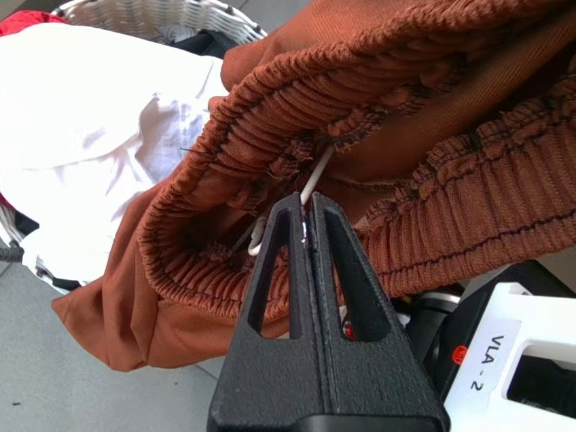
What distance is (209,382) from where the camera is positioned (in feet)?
2.630

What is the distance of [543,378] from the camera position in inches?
16.70

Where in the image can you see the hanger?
[317, 174]

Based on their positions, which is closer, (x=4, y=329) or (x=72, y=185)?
(x=72, y=185)

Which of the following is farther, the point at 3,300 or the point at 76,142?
the point at 3,300

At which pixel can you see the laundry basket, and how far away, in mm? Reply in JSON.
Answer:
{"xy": [157, 7], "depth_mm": 494}

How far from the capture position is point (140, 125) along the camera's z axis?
0.399 meters

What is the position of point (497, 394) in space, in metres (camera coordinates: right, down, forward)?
(0.184, 0.157, 0.391)

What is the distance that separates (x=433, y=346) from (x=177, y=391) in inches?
19.66

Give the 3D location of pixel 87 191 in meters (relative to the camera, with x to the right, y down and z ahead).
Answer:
(-0.189, -0.023, 0.406)

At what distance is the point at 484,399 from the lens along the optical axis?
39.7 centimetres

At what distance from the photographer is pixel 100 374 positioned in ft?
2.521

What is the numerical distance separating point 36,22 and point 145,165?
0.163m

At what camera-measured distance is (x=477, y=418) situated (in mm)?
389

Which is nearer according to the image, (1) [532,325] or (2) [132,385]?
(1) [532,325]

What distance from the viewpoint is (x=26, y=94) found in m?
0.378

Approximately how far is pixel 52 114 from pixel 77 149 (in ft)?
0.118

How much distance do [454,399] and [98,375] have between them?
2.032 feet

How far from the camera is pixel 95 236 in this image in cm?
42.2

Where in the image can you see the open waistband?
(511, 113)
